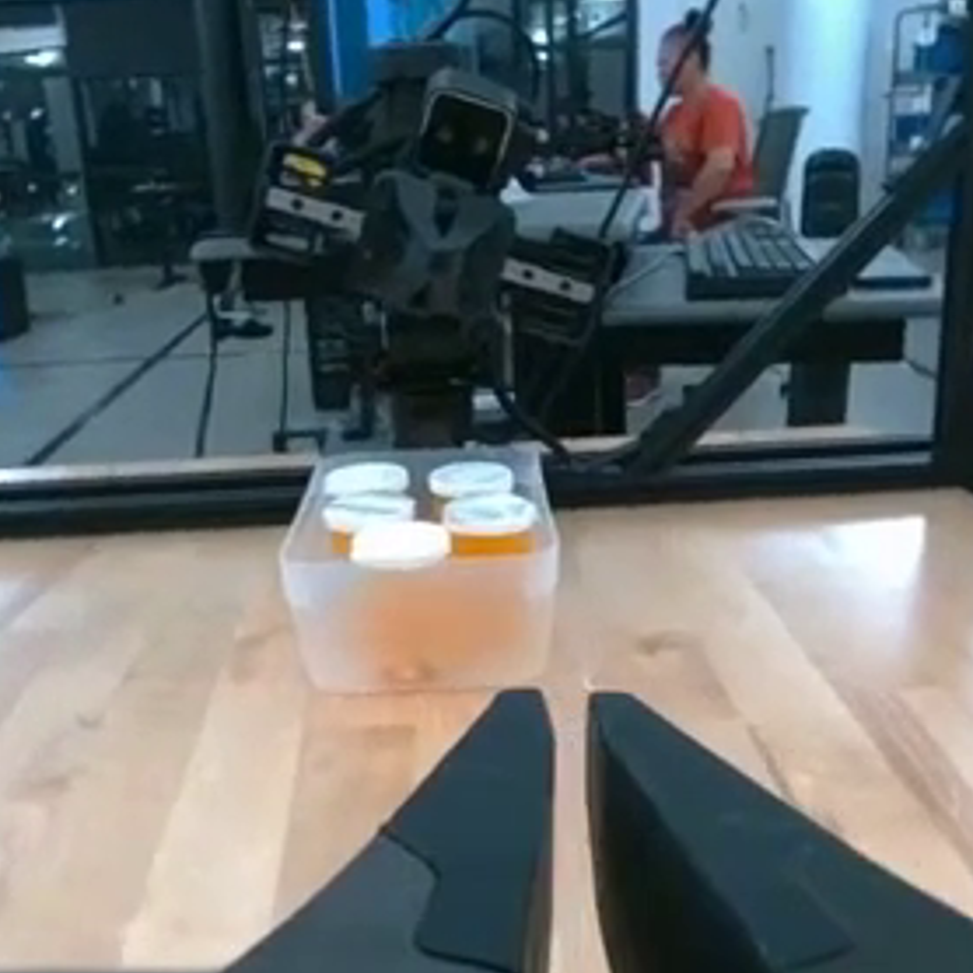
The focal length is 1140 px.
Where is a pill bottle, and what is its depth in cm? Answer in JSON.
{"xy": [484, 519], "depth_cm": 54.0}
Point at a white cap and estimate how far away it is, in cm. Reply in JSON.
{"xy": [407, 544], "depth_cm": 50.8}
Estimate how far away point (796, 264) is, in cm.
114.4
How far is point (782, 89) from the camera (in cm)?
437.7
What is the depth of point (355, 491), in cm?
59.5
